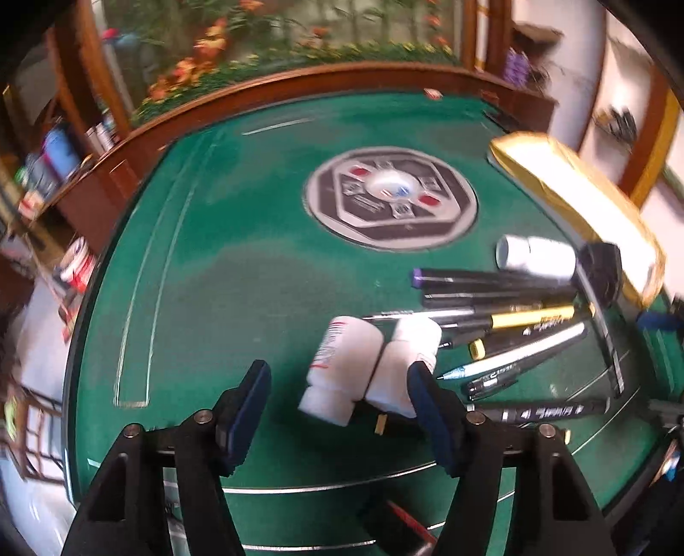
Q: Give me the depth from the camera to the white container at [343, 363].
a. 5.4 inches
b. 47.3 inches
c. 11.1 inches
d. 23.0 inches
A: a.
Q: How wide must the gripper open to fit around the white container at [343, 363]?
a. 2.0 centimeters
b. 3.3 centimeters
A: b.
